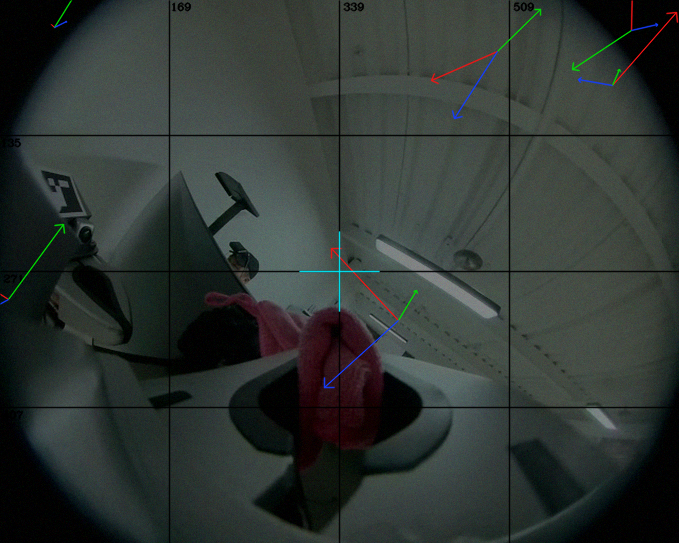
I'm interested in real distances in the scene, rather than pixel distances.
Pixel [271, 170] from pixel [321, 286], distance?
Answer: About 2.05 m, straight-line.
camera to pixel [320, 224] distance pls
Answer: It's about 1.86 m away.
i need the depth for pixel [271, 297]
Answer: I'd estimate 1.89 m.
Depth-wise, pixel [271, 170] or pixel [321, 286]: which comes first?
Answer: Pixel [271, 170] is nearer.
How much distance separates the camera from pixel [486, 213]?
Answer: About 0.85 m from the camera.
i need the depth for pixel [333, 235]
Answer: Somewhere near 2.18 m.
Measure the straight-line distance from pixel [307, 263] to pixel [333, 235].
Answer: Straight line: 0.53 m.
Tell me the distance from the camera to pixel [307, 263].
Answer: Maybe 2.08 m.
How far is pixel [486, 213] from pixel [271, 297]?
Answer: 2.25 m or so.
